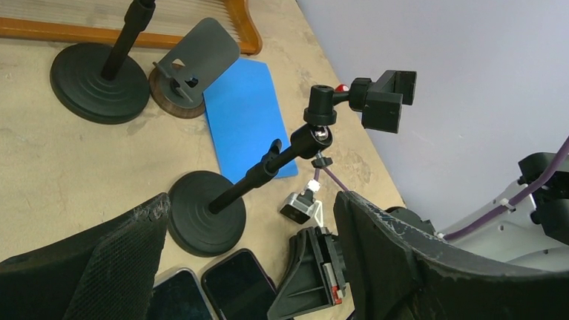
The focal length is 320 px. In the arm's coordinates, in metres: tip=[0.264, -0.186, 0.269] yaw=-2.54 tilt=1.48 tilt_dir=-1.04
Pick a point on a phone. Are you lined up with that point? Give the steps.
Phone: at (177, 301)
Spot straight below the gripper: (108, 290)
Offset right in the picture ~ 0.069 m
Offset up in the picture ~ -0.004 m
Picture right, in the arm's axes = (cos(yaw), sin(yaw)) = (cos(-2.54), sin(-2.54)) = (-0.824, -0.566)
Picture up, in the arm's axes = (-sin(yaw), cos(yaw)) = (0.566, -0.824)
Move = offset right * picture right + offset up * picture up = 0.069 * (-0.824, -0.566) + (-0.004) * (0.566, -0.824) = (-0.059, -0.036) m
New position = tip + move = (0.264, -0.186) + (-0.059, -0.036) = (0.205, -0.222) m
Length of the move = sqrt((-0.059)**2 + (-0.036)**2) = 0.069 m
Lined up (within 0.02 m)? 0.069 >= 0.02, so no
